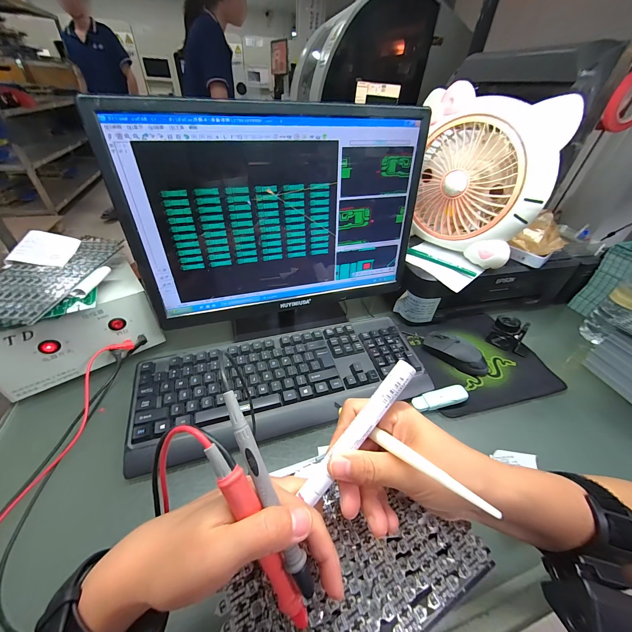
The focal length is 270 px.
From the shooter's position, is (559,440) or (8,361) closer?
(8,361)

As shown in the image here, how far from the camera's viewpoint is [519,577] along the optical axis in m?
0.277

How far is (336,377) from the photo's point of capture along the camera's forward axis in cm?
41.4

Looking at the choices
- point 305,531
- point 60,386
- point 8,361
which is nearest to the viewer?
point 305,531

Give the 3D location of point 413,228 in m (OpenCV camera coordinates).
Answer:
(0.207, -0.186, 0.574)

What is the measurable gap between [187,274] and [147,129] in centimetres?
35.4

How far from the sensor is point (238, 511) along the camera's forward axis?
153 mm

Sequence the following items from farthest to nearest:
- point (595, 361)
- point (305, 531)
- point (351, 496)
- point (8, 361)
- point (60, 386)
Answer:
point (595, 361), point (60, 386), point (8, 361), point (351, 496), point (305, 531)

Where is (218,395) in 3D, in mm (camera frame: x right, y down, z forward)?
(-137, 111, 376)

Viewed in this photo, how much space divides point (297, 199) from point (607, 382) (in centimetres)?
60.8

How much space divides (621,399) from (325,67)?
2.682 meters

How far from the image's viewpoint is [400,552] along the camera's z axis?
0.210 metres

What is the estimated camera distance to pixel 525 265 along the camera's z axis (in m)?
0.531

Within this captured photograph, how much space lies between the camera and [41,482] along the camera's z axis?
1.026ft

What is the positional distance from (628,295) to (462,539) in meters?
0.567

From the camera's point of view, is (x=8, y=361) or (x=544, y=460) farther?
(x=544, y=460)

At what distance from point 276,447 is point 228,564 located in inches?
9.01

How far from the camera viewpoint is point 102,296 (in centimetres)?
39.1

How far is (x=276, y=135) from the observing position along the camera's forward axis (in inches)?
13.63

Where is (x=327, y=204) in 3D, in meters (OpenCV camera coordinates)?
(0.017, -0.171, 0.415)

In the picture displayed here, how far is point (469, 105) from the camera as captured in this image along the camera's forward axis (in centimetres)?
43.9

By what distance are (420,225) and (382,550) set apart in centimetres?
53.1

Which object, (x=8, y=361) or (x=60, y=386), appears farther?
(x=60, y=386)
